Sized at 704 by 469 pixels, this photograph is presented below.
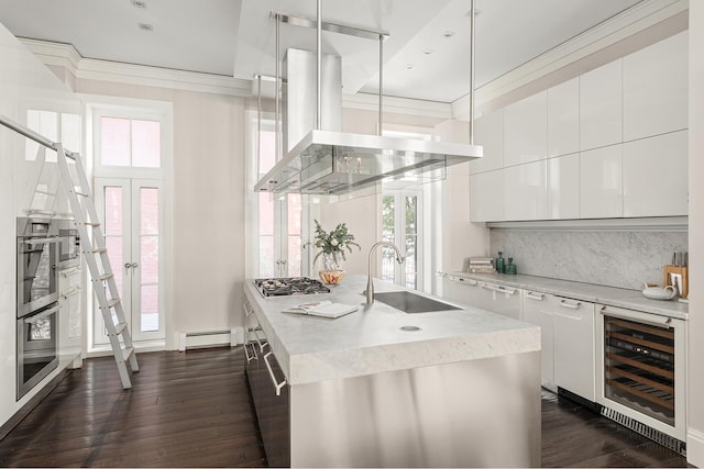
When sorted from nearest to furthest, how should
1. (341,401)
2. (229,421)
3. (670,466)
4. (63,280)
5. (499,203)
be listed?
(341,401) < (670,466) < (229,421) < (63,280) < (499,203)

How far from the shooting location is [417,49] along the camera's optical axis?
3754 mm

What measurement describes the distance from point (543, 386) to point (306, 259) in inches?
106

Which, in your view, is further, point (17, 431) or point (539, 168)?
point (539, 168)

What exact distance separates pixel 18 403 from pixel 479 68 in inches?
186

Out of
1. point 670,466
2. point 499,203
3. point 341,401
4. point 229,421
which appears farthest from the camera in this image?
point 499,203

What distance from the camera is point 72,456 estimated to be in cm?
231

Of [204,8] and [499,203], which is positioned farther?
[499,203]

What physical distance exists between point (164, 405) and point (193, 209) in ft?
6.78

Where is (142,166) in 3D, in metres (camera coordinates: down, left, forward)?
(-0.71, 2.19, 4.23)

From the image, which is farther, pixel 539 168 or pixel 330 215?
pixel 330 215

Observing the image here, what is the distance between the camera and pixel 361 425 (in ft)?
5.15

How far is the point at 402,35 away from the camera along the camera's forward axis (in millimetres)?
3012

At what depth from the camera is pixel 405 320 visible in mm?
2045

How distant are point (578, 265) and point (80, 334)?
4.60 meters

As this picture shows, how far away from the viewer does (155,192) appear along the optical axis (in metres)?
4.26

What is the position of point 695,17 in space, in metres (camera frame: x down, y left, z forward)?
(-1.20, -1.89, 2.23)

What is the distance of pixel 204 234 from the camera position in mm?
4359

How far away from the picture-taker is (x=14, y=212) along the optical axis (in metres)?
2.55

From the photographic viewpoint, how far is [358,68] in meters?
3.58

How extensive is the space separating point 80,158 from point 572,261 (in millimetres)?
4496

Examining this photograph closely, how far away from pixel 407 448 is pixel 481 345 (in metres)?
0.53

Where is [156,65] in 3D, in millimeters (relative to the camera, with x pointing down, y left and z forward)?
(-1717, 1979, 4109)
